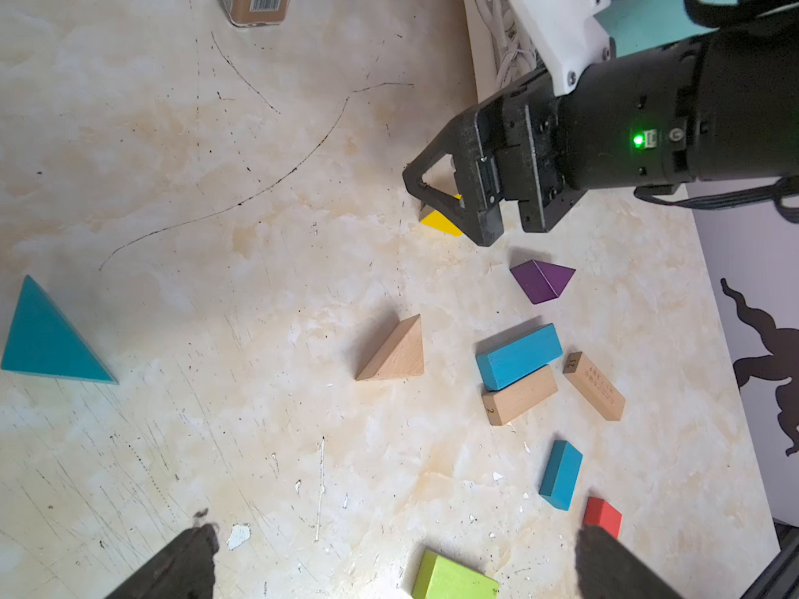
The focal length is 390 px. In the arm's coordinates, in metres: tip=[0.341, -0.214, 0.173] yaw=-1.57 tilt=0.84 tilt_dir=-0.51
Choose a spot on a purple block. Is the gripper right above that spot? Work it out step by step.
Purple block: pixel (543, 280)
Where the gripper would land: (260, 481)
Error right in the picture ≈ 0.229 m
Error up in the picture ≈ 0.150 m
Picture right, in the arm's axes = (cos(yaw), sin(yaw)) = (cos(-1.57), sin(-1.57)) = (0.001, -1.000)
Picture up, in the arm's axes = (-sin(yaw), cos(yaw)) = (1.000, 0.001)
Move = error right × picture right + error up × picture up = 0.229 × (0.001, -1.000) + 0.150 × (1.000, 0.001) = (0.150, -0.229) m
Target = tip + move = (0.341, -0.214) + (0.150, -0.229) = (0.491, -0.443) m
Length of the move = √(0.150² + (-0.229)²) = 0.274 m
Lined up (within 0.02 m)? 0.274 ≥ 0.02, so no
